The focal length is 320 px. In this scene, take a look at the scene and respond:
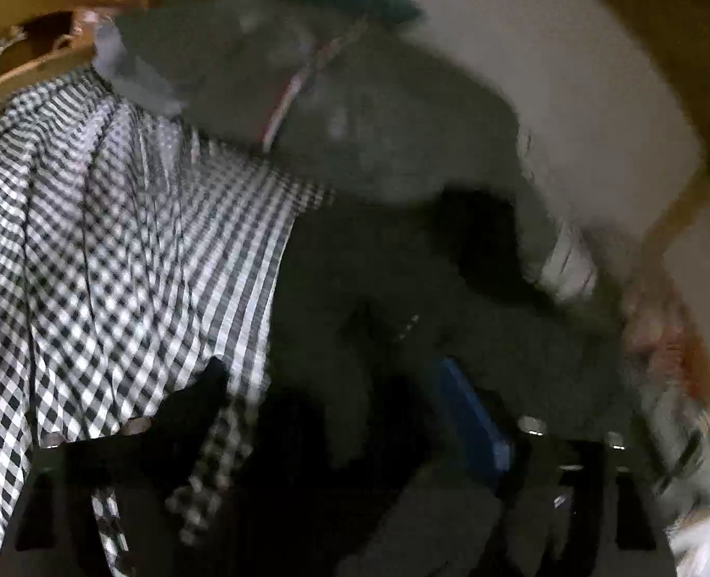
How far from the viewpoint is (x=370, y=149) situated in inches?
15.36

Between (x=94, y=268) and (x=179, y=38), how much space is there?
1.180 feet

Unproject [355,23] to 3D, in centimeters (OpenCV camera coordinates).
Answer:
(1.3, -61.9, 55.6)

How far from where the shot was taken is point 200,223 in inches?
11.46

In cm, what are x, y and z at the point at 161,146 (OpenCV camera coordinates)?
(-23.6, -17.5, 31.2)

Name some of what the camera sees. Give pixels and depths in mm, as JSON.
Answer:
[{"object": "black-and-white checked cloth", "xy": [79, 246], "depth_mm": 197}]

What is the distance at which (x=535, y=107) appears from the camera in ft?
3.051

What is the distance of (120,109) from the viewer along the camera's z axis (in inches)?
11.66

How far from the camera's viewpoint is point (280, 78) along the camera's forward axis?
35.6cm

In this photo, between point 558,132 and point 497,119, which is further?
point 558,132

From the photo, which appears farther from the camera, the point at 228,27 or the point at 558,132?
the point at 558,132

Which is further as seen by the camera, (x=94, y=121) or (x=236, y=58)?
(x=236, y=58)

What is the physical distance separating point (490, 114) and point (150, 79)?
82.6cm

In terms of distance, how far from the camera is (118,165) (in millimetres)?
259

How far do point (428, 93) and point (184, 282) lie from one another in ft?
1.960

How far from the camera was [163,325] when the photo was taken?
0.710 ft

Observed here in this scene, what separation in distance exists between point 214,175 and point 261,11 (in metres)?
0.341

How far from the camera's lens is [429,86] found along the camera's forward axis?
1.957ft
